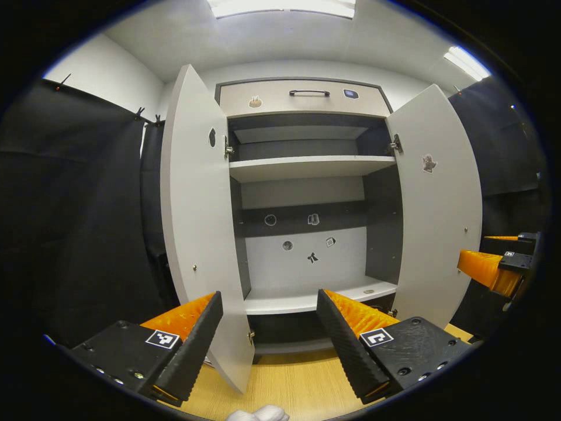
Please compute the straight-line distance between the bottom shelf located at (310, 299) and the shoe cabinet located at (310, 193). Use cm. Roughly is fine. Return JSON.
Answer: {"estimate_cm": 43}
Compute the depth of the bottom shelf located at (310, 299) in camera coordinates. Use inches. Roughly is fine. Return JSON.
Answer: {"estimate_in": 20}
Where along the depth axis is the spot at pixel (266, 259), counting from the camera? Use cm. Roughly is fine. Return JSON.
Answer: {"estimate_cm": 68}
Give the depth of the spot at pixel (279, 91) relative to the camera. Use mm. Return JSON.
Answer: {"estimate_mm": 421}
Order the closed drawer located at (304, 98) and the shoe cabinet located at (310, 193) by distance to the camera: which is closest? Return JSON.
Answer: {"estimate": "closed drawer"}
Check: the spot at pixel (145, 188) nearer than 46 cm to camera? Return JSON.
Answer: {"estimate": false}
